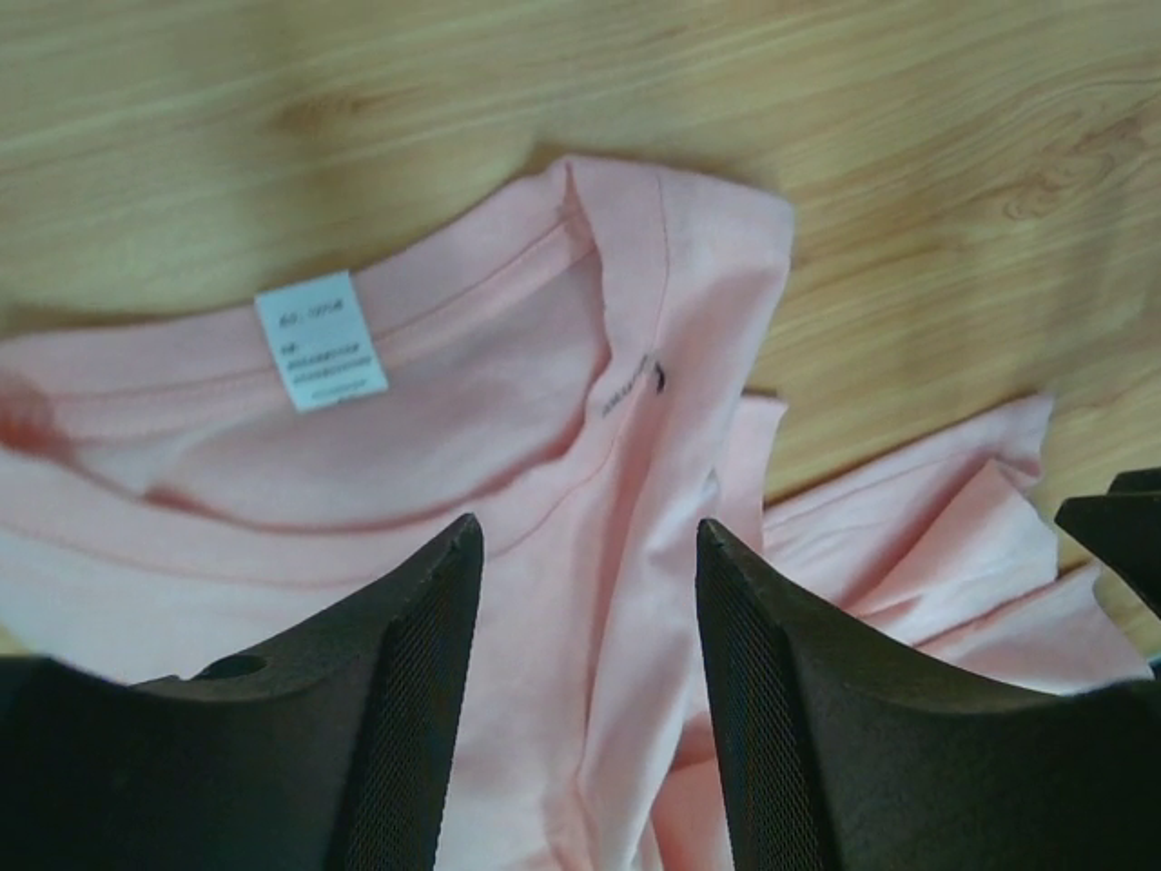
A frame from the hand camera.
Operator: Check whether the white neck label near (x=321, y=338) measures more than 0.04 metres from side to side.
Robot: no
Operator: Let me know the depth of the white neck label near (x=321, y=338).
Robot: 0.190 metres
